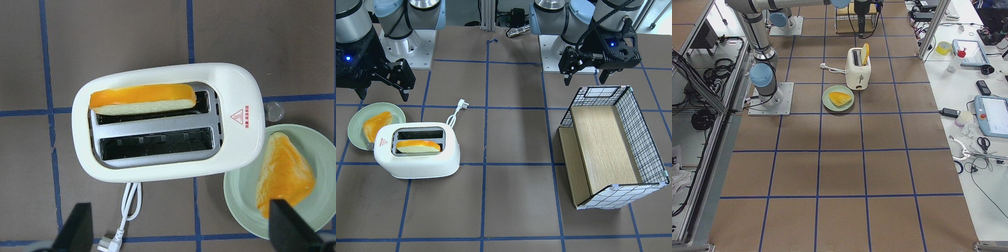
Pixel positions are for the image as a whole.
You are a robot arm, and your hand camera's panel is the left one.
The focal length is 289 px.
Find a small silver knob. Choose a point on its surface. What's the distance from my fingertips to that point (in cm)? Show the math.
Where the fingertips would meet: at (179, 208), depth: about 16.0 cm
Small silver knob: at (273, 112), depth: about 49.6 cm
Forward = object depth - fingertip depth = 49.6 - 16.0 = 33.6 cm
Right of the fingertips: about 18.5 cm
Down from the fingertips: about -3.9 cm
Straight-line distance = sqrt(forward^2 + right^2 + down^2) = sqrt(33.6^2 + 18.5^2 + (-3.9)^2) = 38.6 cm
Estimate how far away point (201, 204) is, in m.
0.506
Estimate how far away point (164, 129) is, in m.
0.333
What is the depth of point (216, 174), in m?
0.501
